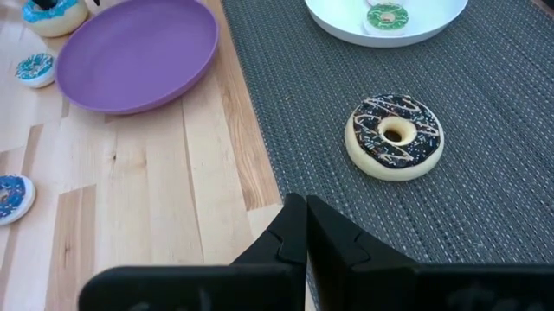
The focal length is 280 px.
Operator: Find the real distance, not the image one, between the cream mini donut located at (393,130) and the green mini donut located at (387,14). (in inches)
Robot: 6.5 inches.
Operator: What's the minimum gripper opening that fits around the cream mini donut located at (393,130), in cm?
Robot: 8.0 centimetres.
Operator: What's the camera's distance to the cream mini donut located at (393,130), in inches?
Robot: 9.7 inches.
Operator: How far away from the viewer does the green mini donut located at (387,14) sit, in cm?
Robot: 32.2 centimetres.
